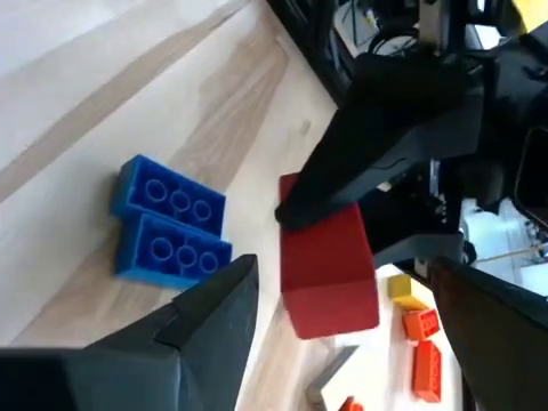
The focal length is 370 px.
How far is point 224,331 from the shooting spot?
0.079 metres

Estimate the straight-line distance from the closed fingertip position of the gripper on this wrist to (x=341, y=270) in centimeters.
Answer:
1.1

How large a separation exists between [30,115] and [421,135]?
0.195 metres

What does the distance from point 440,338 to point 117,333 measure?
0.565m

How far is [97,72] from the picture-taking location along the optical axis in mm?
241

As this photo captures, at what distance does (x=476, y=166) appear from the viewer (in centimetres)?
15.9

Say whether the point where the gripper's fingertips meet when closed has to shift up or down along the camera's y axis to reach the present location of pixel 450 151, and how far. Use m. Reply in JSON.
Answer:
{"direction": "up", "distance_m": 0.039}

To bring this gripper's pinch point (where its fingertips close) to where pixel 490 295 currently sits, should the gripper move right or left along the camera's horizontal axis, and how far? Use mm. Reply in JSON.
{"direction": "right", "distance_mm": 22}

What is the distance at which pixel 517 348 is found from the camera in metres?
0.064

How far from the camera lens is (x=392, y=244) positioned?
0.528ft

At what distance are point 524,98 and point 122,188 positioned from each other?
0.680 feet

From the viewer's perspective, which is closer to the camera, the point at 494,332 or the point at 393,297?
the point at 494,332

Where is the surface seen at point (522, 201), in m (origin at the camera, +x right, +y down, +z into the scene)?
(0.115, -0.002, 0.160)

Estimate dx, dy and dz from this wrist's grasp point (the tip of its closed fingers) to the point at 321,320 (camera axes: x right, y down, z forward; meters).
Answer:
(-0.007, 0.021, 0.020)

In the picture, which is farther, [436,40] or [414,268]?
[414,268]

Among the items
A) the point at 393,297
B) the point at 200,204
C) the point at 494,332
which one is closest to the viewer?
the point at 494,332

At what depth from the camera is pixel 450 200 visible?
173 millimetres

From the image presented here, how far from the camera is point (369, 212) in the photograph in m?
0.181

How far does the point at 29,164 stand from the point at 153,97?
0.096 meters

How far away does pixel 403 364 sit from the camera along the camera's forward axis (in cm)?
42.0

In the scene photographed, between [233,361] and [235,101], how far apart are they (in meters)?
0.280

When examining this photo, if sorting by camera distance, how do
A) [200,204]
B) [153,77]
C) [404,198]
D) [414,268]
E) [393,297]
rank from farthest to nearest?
[393,297], [153,77], [200,204], [414,268], [404,198]

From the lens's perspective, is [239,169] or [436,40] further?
[239,169]

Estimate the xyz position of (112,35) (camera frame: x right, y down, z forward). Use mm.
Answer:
(-106, -113, 258)

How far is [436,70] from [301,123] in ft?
0.933

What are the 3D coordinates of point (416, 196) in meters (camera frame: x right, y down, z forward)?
(0.072, -0.004, 0.182)

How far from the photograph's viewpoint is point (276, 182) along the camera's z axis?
0.344 m
